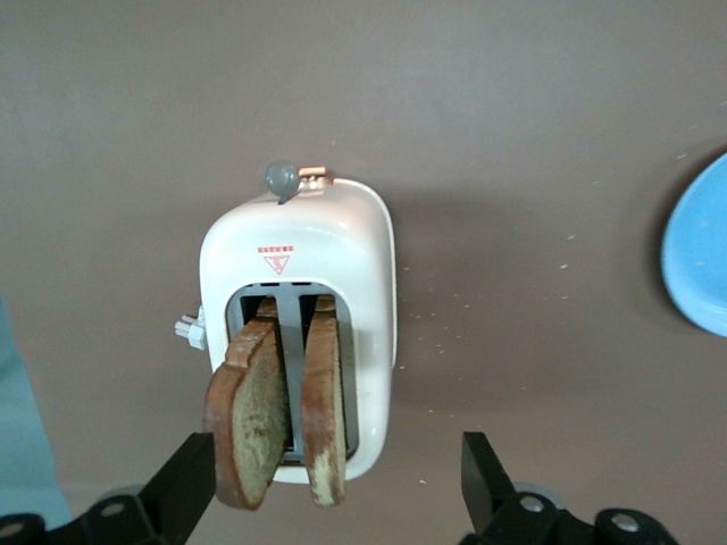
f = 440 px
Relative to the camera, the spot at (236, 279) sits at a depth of 29.6 cm.
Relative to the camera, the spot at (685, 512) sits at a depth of 51.7 cm.
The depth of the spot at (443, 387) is 49.3 cm.
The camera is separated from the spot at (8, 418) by 55.1 cm.
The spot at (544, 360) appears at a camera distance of 47.4 cm.
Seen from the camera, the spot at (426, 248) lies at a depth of 44.6 cm.
